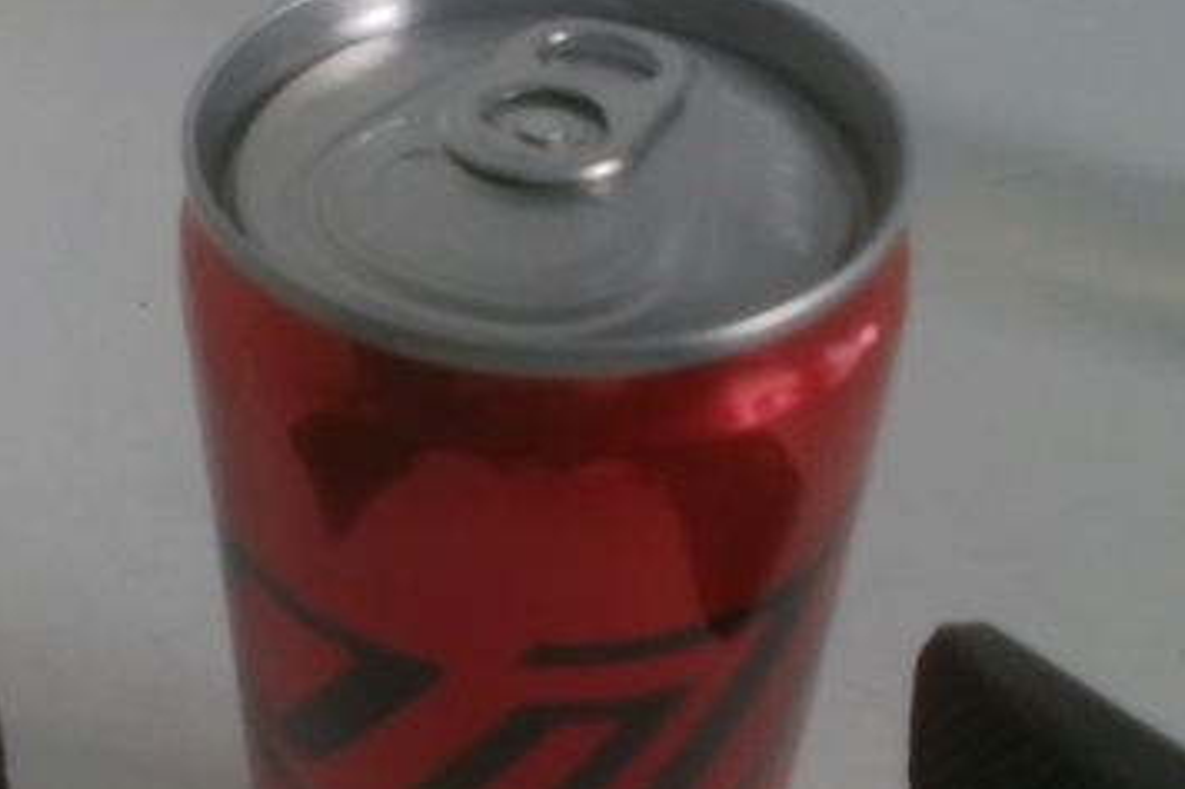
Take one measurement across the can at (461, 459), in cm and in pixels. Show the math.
Actual size ≈ 5.1 cm
Opposite edges: (208, 459), (867, 459)
Apparent size = 867 − 208 = 659 px
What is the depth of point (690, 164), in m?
0.121
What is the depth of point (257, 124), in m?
0.125
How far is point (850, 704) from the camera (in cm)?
24.8
